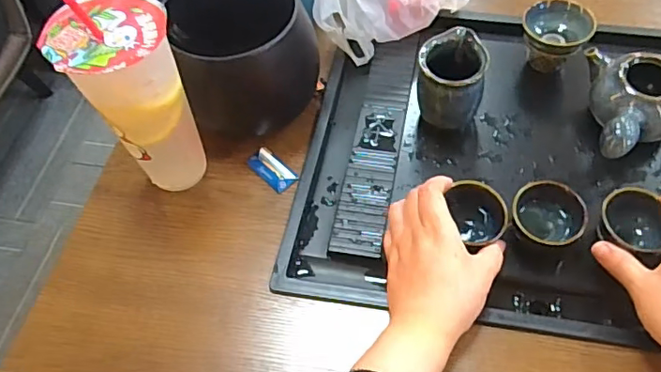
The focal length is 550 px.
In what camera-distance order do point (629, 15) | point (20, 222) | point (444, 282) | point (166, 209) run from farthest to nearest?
point (20, 222), point (629, 15), point (166, 209), point (444, 282)

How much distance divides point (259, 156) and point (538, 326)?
314 millimetres

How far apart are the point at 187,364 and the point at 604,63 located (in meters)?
0.491

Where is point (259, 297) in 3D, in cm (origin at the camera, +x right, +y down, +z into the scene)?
(-6.4, 10.1, 49.9)

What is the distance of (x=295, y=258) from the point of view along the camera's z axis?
1.707 ft

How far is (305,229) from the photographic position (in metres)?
0.538

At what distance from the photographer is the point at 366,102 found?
24.48 inches

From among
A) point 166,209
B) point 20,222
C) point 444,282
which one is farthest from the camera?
point 20,222

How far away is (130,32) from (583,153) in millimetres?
441

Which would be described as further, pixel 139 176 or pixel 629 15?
pixel 629 15

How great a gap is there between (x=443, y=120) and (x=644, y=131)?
0.197 metres

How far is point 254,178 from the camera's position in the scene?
1.831ft

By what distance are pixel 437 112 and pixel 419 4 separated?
0.478 feet

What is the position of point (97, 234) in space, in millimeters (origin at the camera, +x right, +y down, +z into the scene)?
(-221, 47, 536)

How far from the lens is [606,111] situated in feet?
1.775

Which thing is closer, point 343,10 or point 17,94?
point 343,10

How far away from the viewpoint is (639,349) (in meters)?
0.426

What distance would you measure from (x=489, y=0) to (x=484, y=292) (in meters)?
0.412

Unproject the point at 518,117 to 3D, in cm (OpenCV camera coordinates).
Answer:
(20.7, -7.5, 59.2)

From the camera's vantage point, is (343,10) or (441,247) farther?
(343,10)

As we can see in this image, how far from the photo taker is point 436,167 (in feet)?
1.826

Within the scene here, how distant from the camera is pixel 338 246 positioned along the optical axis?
1.702 feet

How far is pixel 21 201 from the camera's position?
127.0 centimetres
